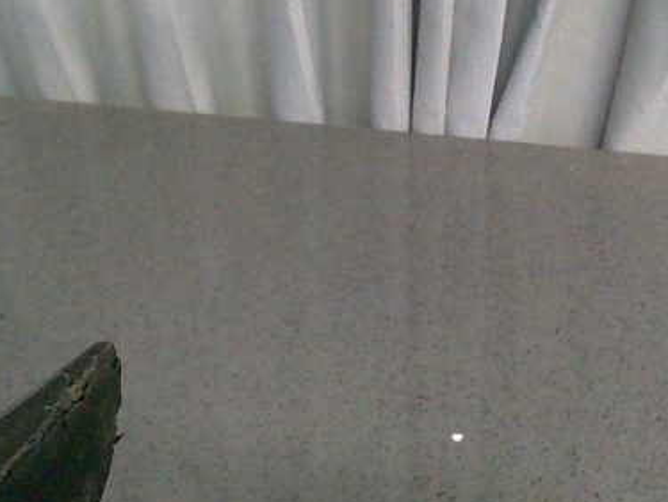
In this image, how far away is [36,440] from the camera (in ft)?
0.26

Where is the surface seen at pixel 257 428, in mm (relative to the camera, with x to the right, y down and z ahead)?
(-41, 95, 390)

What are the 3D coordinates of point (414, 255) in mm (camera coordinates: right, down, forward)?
(59, 3, 516)

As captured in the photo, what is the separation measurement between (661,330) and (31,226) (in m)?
0.47

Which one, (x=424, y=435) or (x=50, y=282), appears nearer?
(x=424, y=435)

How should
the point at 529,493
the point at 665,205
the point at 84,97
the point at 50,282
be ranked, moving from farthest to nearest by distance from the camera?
1. the point at 84,97
2. the point at 665,205
3. the point at 50,282
4. the point at 529,493

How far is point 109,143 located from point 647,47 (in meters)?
0.50

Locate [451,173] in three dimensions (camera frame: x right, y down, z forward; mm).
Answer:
(103, -68, 616)

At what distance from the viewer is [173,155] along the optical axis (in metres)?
0.67

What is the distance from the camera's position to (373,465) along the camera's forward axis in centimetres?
36.6

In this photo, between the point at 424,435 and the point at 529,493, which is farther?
the point at 424,435

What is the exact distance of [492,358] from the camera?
425mm

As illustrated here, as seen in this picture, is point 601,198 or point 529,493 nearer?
point 529,493

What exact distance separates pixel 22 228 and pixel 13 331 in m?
0.13

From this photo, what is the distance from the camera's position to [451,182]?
60.4 cm

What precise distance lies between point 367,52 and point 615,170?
24.8cm

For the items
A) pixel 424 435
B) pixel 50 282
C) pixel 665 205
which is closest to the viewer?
pixel 424 435

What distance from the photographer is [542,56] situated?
0.58m

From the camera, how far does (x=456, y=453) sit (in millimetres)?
370

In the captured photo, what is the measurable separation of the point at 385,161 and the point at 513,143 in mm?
125

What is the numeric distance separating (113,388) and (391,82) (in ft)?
1.91

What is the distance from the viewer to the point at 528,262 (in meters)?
0.50

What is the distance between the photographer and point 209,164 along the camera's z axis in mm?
652
